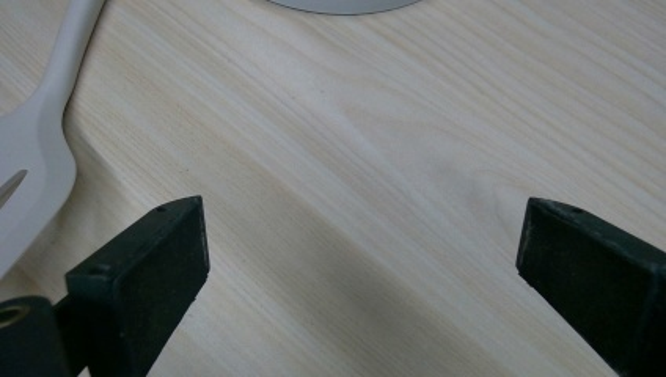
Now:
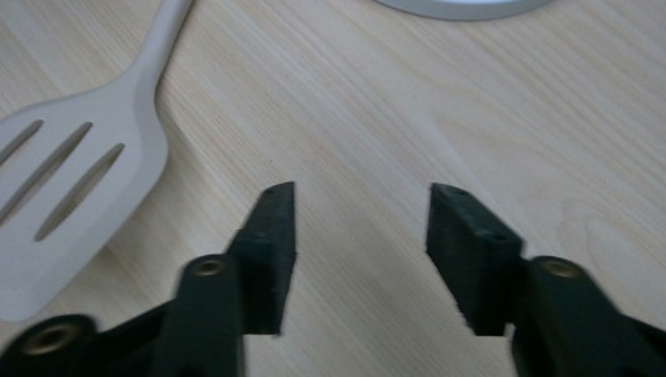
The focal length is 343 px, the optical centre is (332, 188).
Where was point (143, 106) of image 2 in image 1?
[49, 130]
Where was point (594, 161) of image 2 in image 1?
[496, 131]
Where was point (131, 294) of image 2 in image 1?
hidden
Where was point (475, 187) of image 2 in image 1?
[387, 170]
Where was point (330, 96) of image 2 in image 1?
[241, 100]
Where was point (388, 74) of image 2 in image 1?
[296, 72]
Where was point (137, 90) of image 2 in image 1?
[42, 115]
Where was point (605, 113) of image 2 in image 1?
[502, 86]
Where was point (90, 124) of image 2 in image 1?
out of view
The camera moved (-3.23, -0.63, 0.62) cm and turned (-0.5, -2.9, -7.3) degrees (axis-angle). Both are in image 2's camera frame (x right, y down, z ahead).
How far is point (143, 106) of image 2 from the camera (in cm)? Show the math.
In image 1: (49, 130)
Lens distortion: small
Without the rotation = (49, 130) rotated by (0.5, 2.9, 7.3) degrees = (86, 96)
Disparity in x = 86 - 143 = -57 px
Pixels from centre = 86 - 332 = -246 px
Depth = (focal length * move right - pixels from centre * move ahead) / disparity = (343 * (-3.23) - (-246) * 0.62) / (-57) = (-1107.89 - (-152.52)) / (-57) = -955.37 / (-57) = 16.8 cm
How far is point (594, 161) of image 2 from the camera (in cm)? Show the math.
In image 1: (496, 131)
Lens distortion: small
Without the rotation = (496, 131) rotated by (0.5, 2.9, 7.3) degrees = (524, 149)
Disparity in x = 524 - 594 = -70 px
Pixels from centre = 524 - 332 = 192 px
Depth = (focal length * move right - pixels from centre * move ahead) / disparity = (343 * (-3.23) - 192 * 0.62) / (-70) = (-1107.89 - 119.04) / (-70) = -1226.93 / (-70) = 17.5 cm
